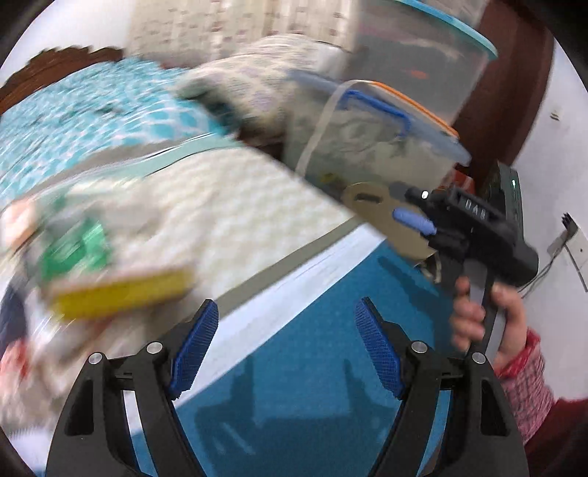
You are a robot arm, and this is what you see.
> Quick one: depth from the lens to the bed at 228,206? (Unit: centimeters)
30
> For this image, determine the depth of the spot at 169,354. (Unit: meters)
0.07
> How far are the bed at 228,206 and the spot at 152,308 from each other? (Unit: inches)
7
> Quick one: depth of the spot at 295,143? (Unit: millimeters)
544
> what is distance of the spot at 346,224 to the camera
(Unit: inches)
13
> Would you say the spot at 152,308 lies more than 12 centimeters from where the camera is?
yes
